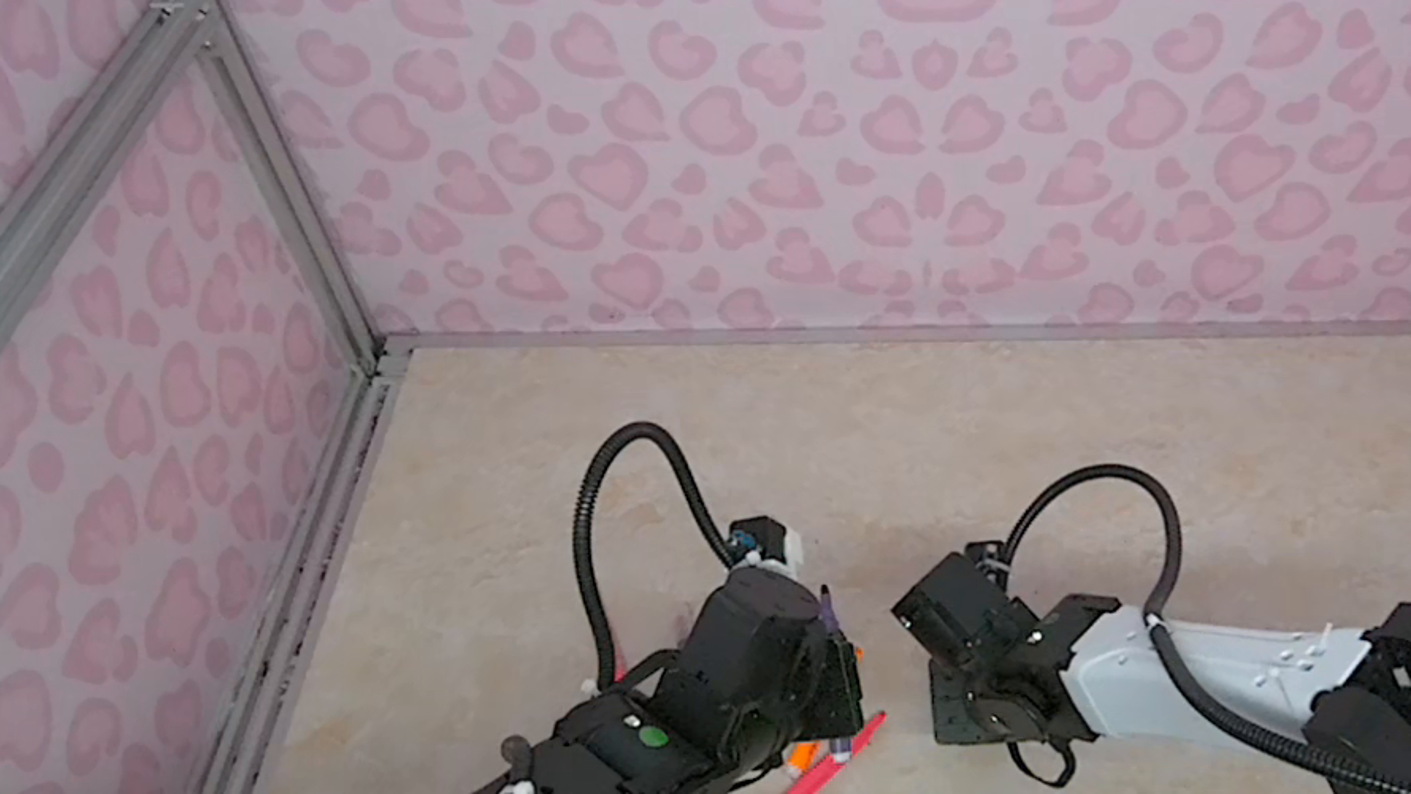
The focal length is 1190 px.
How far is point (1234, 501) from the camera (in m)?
1.102
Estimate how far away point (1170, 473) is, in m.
1.125
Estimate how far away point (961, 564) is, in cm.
77.3
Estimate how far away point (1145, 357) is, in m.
1.214
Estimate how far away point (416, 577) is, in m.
1.056
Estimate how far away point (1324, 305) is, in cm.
124.8
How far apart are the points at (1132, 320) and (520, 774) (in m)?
0.873
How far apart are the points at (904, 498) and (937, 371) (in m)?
0.167
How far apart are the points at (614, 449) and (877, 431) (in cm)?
53.2
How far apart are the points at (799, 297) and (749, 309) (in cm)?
5.9
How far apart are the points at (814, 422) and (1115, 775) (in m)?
0.443
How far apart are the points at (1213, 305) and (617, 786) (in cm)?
88.4
